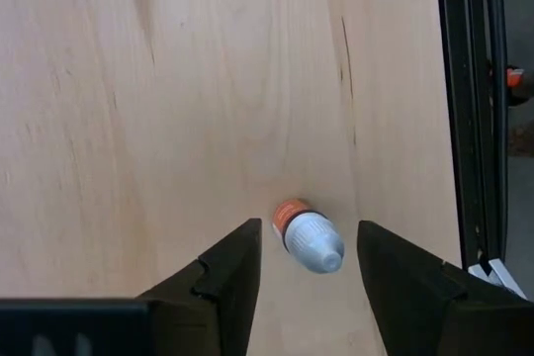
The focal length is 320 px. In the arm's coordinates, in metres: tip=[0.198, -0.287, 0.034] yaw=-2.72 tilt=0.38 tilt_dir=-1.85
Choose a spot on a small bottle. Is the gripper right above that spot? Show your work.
Small bottle: at (307, 232)
Going straight down, the gripper lands at: (315, 236)
Error right in the image ≈ -0.005 m
Error up in the image ≈ 0.002 m
Image right, in the arm's axes = (cos(yaw), sin(yaw)) = (cos(-2.72), sin(-2.72)) = (-0.912, -0.409)
Image up, in the arm's axes = (-sin(yaw), cos(yaw)) = (0.409, -0.912)
Move = error right × image right + error up × image up = -0.005 × (-0.912, -0.409) + 0.002 × (0.409, -0.912) = (0.005, 0.000) m
Goal = tip + move = (0.198, -0.287) + (0.005, 0.000) = (0.203, -0.287) m
Distance to move = √(0.005² + 0.000²) = 0.005 m
Lined up (within 0.02 m)? 0.005 < 0.02, so yes
